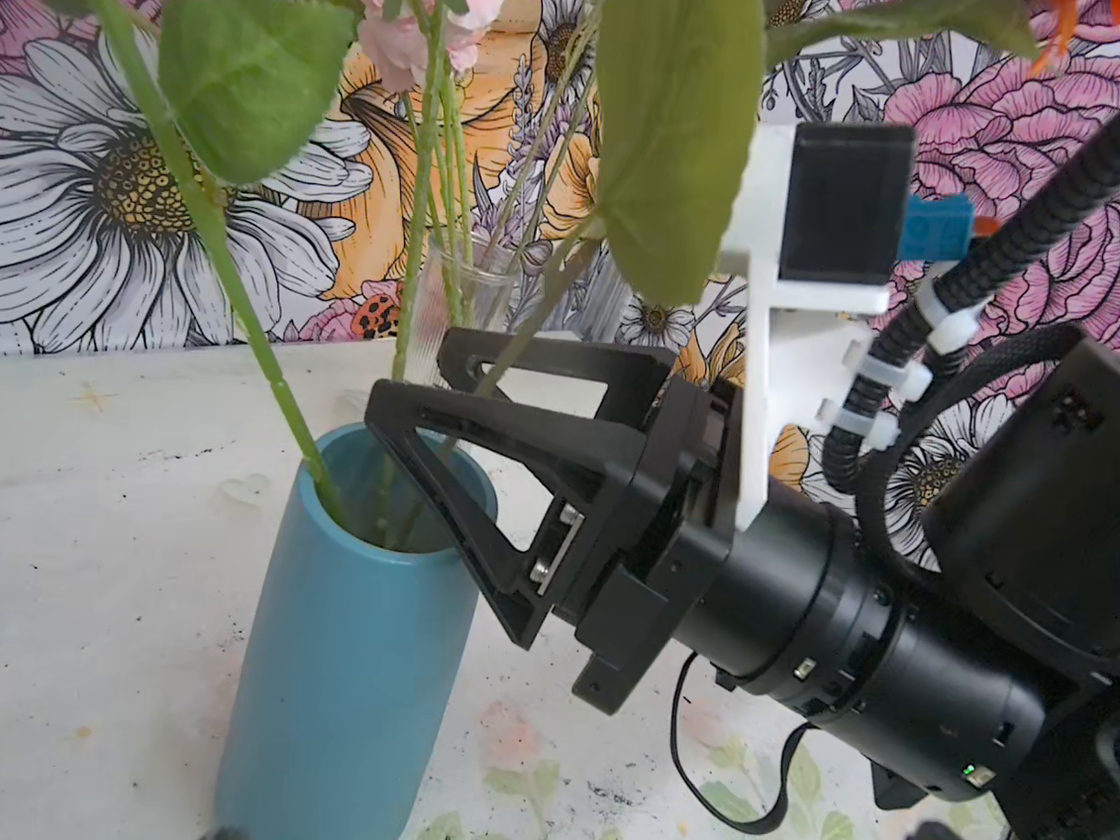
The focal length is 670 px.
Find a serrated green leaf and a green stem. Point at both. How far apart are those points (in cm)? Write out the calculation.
Serrated green leaf: pixel (251, 56), depth ≈ 13.4 cm
Green stem: pixel (119, 20), depth ≈ 13.7 cm
Difference in the image plane ≈ 3.0 cm
Depth difference = 13.7 - 13.4 = 0.3 cm
Total distance = √(difference in the image plane² + depth difference²) = √(3.0² + 0.3²) = 3.0 cm
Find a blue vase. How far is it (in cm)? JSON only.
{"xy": [362, 618], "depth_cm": 22.5}
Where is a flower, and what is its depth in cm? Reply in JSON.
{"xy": [52, 214], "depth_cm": 49.0}
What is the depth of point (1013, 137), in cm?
63.4
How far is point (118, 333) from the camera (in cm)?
57.2
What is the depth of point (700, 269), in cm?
13.1
